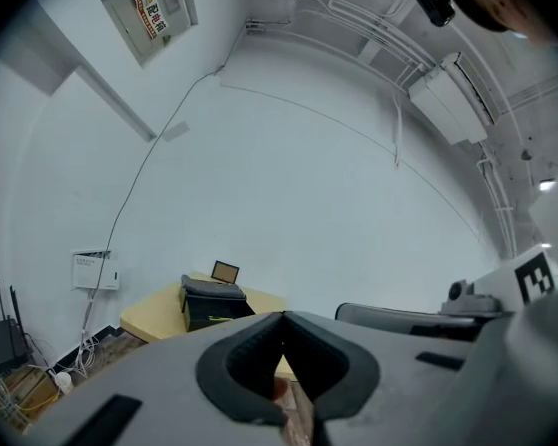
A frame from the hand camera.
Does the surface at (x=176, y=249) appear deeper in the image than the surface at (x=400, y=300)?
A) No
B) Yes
A) No
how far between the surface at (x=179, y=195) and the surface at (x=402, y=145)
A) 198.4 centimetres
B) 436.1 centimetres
A) 198.4 centimetres
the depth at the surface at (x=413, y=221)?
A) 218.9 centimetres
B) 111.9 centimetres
B) 111.9 centimetres
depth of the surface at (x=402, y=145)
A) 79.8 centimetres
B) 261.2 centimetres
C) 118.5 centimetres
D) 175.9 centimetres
C) 118.5 centimetres
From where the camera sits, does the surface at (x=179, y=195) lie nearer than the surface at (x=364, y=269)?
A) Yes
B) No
A) Yes
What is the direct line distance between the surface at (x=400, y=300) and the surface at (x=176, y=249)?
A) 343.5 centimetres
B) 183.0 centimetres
B) 183.0 centimetres
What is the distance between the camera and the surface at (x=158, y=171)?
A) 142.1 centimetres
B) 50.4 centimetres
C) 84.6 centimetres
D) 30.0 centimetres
C) 84.6 centimetres
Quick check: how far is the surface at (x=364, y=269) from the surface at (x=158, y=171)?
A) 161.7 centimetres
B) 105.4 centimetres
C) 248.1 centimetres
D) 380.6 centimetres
A) 161.7 centimetres
